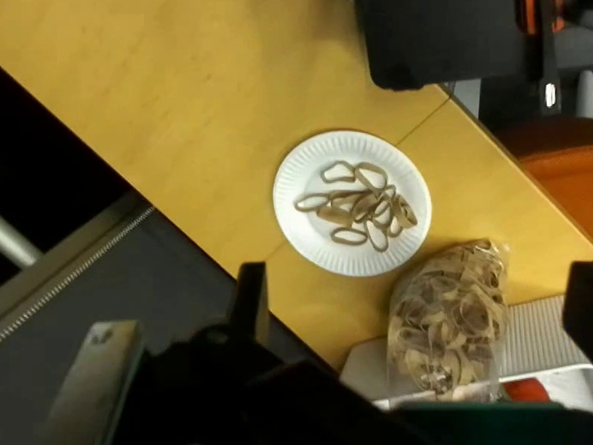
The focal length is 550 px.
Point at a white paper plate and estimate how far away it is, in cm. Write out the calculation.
Pixel: (299, 234)
Opposite edges: (279, 167), (424, 240)
Size in the image = √((424 − 279)² + (240 − 167)²) = 162 px
Real size ≈ 23.1 cm
Distance = focal length × real size ÷ size in the image = 550 × 23.1 ÷ 162 = 78.4 cm
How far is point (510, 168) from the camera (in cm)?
69.8
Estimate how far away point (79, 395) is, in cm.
9.8
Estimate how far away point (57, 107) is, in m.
0.87
